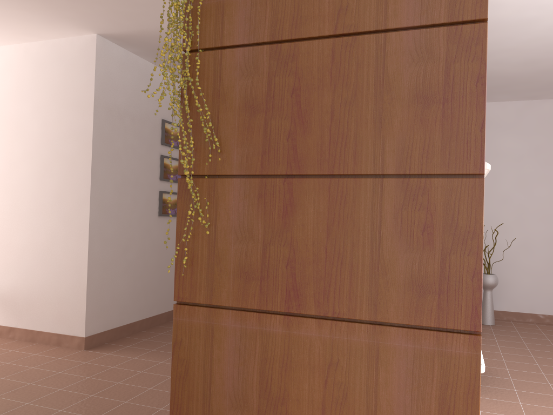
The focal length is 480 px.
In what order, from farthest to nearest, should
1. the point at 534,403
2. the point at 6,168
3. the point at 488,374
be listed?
1. the point at 6,168
2. the point at 488,374
3. the point at 534,403

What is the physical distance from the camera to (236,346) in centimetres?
144

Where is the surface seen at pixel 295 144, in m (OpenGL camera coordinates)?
(0.06, 0.18, -1.39)

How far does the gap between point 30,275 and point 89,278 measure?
0.58 m

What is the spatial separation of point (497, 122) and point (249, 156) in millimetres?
4939

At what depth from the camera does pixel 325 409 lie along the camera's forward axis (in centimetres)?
134

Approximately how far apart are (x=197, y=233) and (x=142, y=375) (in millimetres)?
2102

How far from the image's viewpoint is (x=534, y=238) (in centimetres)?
536

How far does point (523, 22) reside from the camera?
11.0 feet

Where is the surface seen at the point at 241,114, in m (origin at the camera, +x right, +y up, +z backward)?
(-0.11, 0.28, -1.46)

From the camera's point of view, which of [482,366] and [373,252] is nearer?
[373,252]

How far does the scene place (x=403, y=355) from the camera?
1272 millimetres

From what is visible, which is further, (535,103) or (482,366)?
(535,103)

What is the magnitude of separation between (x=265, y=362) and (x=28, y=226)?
3298 millimetres

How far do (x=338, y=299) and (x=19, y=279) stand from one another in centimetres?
355

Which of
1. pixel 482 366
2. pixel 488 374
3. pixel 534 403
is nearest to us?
pixel 482 366

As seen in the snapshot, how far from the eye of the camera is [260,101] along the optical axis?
144cm

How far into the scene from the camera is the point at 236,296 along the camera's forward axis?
144cm

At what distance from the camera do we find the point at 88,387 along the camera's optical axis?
2947 millimetres

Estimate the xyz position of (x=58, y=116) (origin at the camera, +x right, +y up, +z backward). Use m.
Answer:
(-1.79, 0.74, -3.92)

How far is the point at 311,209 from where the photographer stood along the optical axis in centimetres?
137

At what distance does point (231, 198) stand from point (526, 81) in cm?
436

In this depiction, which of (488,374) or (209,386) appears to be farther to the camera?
(488,374)
